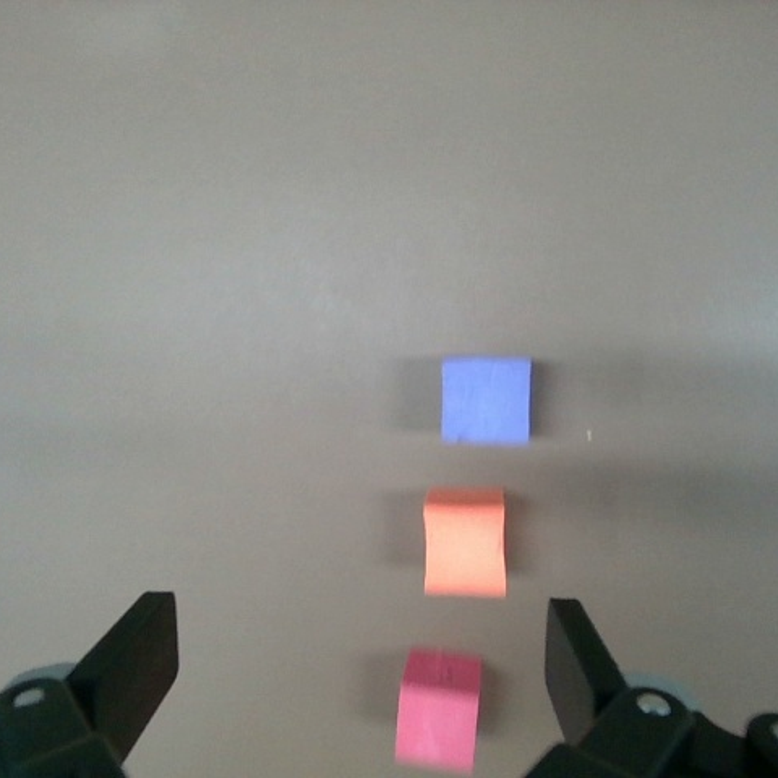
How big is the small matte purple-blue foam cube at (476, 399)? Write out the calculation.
True size: about 6.0 cm
Endpoints: (443, 399), (529, 401)
Apparent size = sqrt((529 - 443)^2 + (401 - 399)^2) = 86 px
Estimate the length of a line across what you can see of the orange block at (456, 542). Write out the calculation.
True size: about 5.5 cm
Endpoints: (427, 542), (503, 542)
Apparent size = 503 - 427 = 76 px
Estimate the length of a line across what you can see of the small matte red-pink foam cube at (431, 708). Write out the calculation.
True size: about 5.8 cm
Endpoints: (400, 706), (477, 713)
Apparent size = sqrt((477 - 400)^2 + (713 - 706)^2) = 77 px
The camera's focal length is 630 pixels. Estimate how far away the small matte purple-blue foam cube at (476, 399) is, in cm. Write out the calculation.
Depth = focal length * true size / apparent size = 630 * 6.0 / 86 = 44.0 cm
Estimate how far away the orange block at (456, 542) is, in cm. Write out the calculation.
Depth = focal length * true size / apparent size = 630 * 5.5 / 76 = 45.6 cm
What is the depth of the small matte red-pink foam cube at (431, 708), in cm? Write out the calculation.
Depth = focal length * true size / apparent size = 630 * 5.8 / 77 = 47.5 cm
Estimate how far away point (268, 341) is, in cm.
51.6
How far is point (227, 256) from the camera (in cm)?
51.4
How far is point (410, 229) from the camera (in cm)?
49.2
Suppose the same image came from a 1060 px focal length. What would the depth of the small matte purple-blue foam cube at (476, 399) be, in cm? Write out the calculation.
Depth = focal length * true size / apparent size = 1060 * 6.0 / 86 = 74.0 cm
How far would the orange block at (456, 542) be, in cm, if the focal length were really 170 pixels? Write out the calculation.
Depth = focal length * true size / apparent size = 170 * 5.5 / 76 = 12.3 cm
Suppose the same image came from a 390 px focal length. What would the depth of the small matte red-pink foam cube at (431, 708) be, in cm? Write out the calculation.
Depth = focal length * true size / apparent size = 390 * 5.8 / 77 = 29.4 cm
